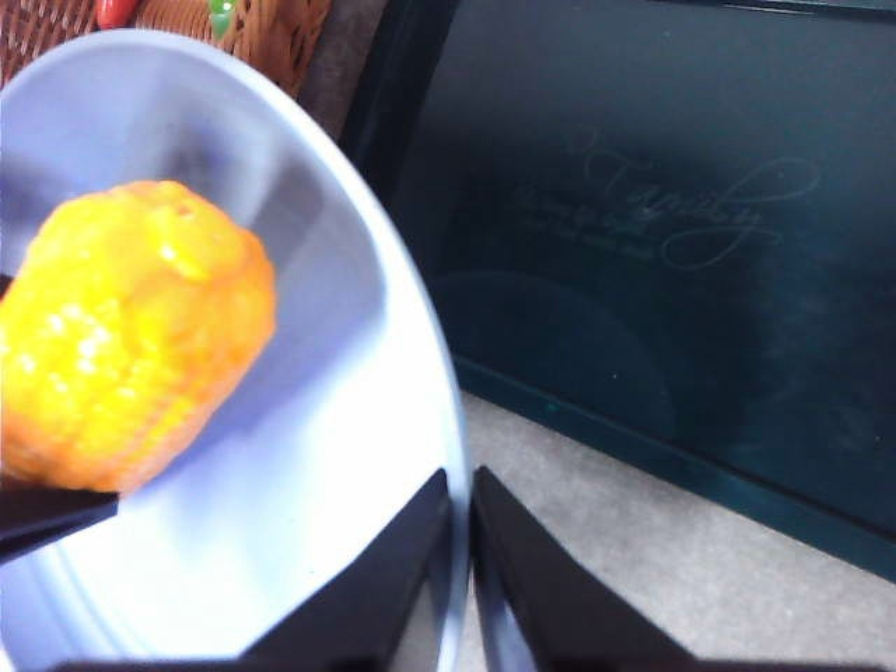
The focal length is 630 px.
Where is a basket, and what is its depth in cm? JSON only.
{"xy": [268, 28], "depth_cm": 24.1}
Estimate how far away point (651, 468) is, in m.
0.20
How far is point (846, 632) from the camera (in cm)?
17.5
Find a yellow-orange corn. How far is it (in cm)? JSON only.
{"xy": [130, 335], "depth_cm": 12.1}
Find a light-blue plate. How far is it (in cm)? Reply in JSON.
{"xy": [352, 422], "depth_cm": 14.7}
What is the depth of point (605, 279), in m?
0.22
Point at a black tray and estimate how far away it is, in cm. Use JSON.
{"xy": [658, 238], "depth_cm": 21.0}
